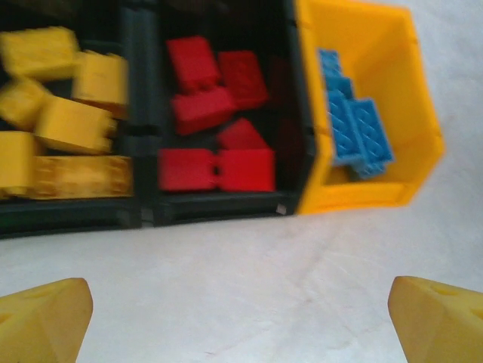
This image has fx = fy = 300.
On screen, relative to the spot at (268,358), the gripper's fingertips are higher.
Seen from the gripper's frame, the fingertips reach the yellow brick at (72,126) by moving 4.7 in to the left, 0.6 in up and 5.5 in forward.
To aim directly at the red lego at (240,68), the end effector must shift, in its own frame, up.
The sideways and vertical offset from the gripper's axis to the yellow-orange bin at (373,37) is 5.3 in to the right and 2.9 in up.
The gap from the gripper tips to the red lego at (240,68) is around 8.9 in.
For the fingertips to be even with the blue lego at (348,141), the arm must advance 7.1 in.
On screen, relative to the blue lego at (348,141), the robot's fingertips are lower.
